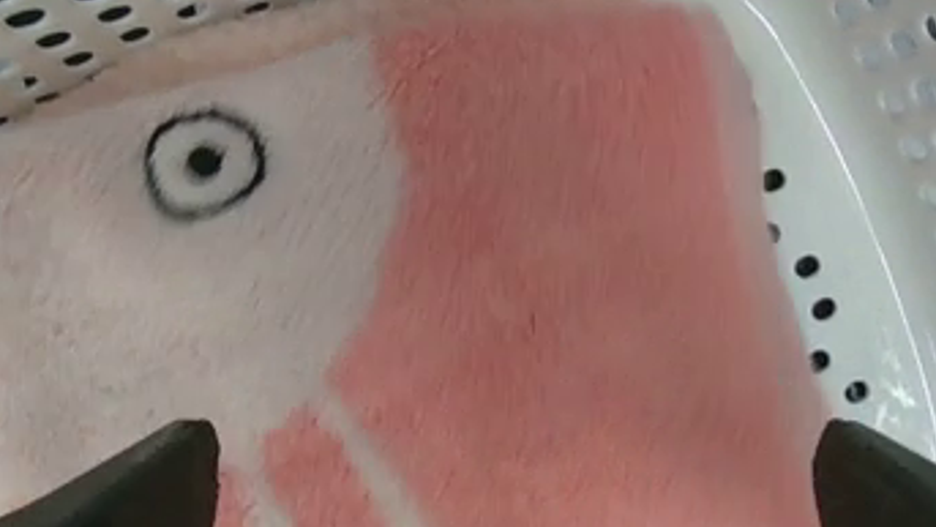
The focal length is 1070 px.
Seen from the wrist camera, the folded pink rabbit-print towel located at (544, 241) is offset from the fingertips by 0.5 centimeters right.
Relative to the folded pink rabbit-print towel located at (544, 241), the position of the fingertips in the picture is lower.
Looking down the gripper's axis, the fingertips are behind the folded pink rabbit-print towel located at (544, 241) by 6.0 centimeters.
